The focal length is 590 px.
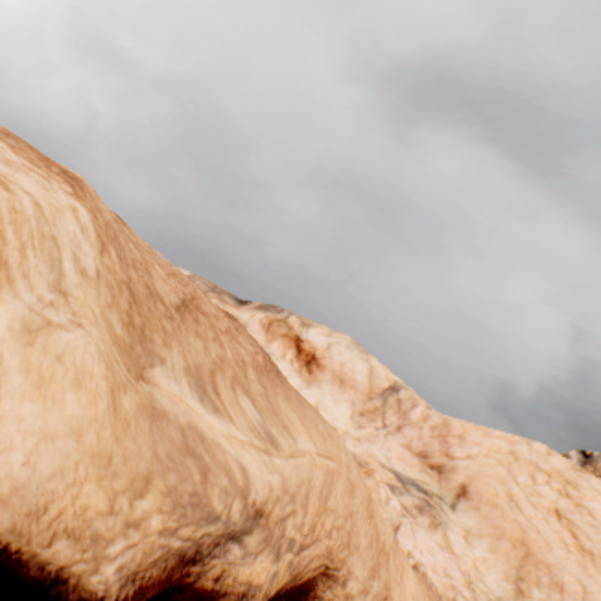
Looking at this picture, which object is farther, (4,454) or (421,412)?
(421,412)

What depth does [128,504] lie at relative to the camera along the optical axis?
444 centimetres

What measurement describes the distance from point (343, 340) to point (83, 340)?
29593mm

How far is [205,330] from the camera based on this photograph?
7055 mm

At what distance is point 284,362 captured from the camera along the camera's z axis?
3263 cm

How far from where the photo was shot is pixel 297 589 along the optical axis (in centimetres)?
722

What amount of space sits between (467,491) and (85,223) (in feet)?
79.3

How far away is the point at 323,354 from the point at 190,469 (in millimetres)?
27246

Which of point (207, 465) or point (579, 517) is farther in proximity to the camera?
point (579, 517)

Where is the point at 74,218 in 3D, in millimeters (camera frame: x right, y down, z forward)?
(-2087, -764, 5210)

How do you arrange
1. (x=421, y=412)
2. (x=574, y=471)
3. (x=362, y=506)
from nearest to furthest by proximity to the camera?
1. (x=362, y=506)
2. (x=574, y=471)
3. (x=421, y=412)

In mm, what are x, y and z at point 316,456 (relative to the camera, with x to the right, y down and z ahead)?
(137, 1729, 7154)

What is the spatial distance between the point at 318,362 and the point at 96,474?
91.6 feet

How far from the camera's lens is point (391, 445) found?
96.5 ft

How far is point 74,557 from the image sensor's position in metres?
4.17

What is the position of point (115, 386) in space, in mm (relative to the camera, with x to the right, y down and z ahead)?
(-1482, 650, 4699)

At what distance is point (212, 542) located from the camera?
17.4 feet

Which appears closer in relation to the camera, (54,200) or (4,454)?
(4,454)

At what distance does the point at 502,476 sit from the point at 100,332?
80.9 feet

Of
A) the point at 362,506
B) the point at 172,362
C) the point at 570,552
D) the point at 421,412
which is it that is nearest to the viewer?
the point at 172,362

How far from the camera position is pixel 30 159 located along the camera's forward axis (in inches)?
208

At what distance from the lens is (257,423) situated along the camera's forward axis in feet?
22.0

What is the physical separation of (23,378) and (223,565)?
252 cm
